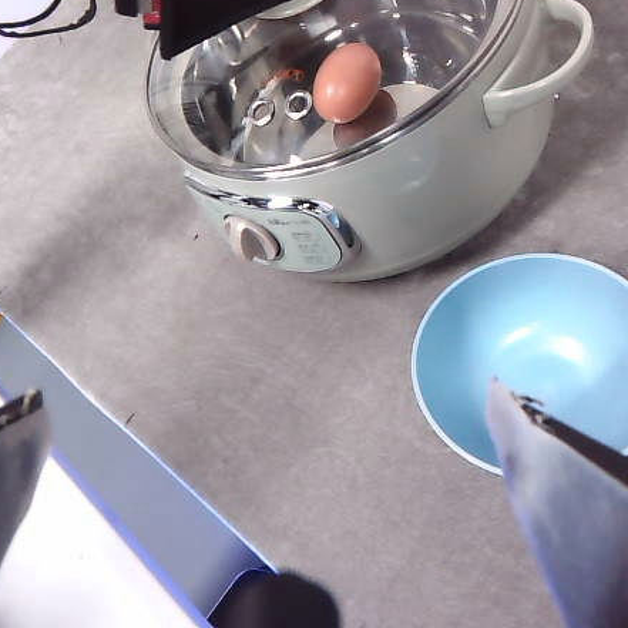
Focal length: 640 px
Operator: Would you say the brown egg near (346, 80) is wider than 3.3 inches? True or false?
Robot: False
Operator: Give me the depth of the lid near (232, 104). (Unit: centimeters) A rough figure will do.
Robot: The camera is 47 centimeters from the lid near (232, 104).
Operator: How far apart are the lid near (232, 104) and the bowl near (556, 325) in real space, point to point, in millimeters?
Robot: Approximately 269 millimeters.
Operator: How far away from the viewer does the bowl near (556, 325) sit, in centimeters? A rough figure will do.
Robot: That's 36 centimeters.
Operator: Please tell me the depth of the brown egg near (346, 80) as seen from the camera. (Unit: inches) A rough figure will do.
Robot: The depth is 17 inches.
